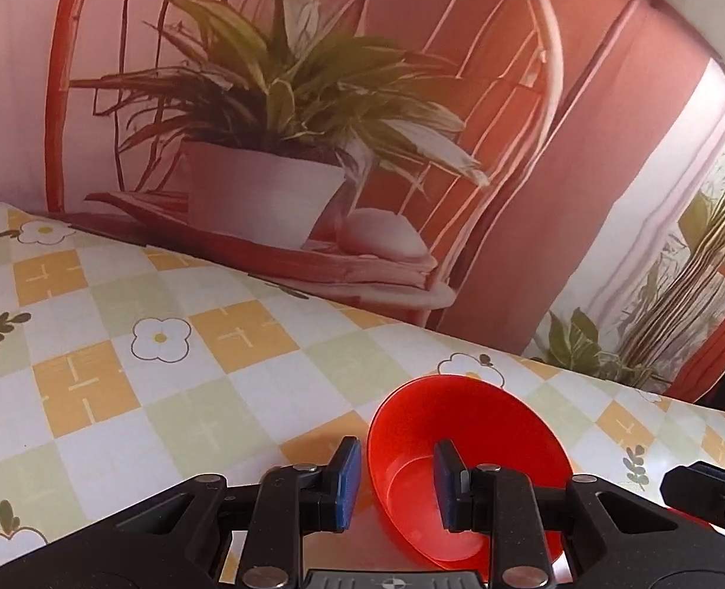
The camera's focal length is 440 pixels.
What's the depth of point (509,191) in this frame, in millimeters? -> Point (509,191) sits about 380 millimeters away.
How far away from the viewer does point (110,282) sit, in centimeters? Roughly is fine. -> The depth is 28 centimeters.
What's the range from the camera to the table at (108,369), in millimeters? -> 230 millimeters.
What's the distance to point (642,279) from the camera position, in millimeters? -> Looks like 445 millimeters.
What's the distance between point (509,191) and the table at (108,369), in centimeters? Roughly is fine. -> Looks like 35 centimeters.
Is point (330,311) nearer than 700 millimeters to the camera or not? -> yes
